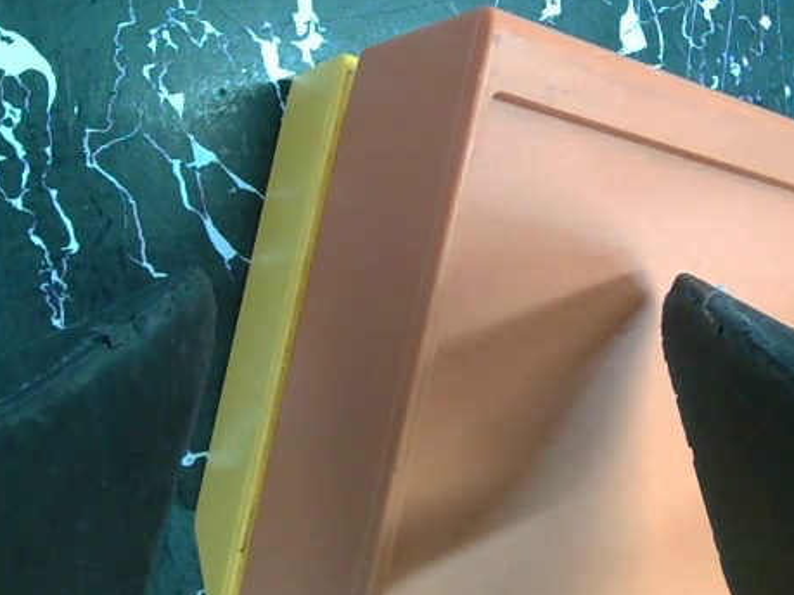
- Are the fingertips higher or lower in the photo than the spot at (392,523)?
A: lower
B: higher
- B
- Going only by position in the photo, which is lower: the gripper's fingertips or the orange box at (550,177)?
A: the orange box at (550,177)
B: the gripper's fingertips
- B
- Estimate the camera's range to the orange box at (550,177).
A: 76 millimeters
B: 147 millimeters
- B
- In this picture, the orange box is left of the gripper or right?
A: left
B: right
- B
